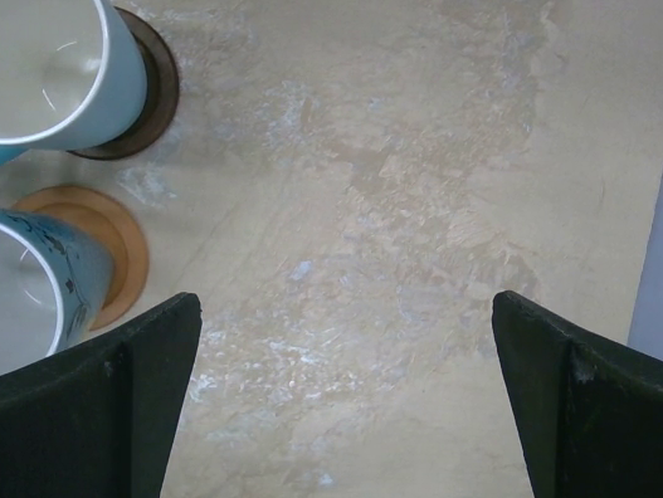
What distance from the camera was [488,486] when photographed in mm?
360

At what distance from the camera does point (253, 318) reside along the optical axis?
0.33m

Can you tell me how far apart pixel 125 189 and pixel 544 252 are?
0.927 ft

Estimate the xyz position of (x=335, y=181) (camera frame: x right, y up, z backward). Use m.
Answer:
(0.003, 0.044, -0.322)

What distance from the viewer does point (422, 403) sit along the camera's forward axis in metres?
0.35

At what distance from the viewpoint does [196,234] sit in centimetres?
31.7

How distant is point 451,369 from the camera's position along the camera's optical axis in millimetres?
346

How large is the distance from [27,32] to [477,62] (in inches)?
10.27

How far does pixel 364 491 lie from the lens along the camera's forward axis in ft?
1.15

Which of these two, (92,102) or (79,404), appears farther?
(92,102)

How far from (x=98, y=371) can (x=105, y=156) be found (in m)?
0.24

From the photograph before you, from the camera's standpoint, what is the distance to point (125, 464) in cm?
10.2

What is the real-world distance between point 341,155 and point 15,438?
270 millimetres

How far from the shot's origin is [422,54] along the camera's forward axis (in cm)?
31.8

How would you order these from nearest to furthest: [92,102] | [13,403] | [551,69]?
[13,403]
[92,102]
[551,69]

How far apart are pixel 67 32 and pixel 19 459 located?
26.6cm

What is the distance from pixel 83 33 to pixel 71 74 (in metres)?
0.03

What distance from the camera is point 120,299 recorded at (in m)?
0.31

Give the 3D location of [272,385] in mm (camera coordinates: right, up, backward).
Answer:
(-39, -92, -333)

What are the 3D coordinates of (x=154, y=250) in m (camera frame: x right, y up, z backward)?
(-0.112, -0.001, -0.315)

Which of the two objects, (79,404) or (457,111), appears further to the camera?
(457,111)

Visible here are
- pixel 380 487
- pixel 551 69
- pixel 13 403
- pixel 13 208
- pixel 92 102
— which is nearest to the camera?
pixel 13 403

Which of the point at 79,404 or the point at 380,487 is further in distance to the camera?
the point at 380,487
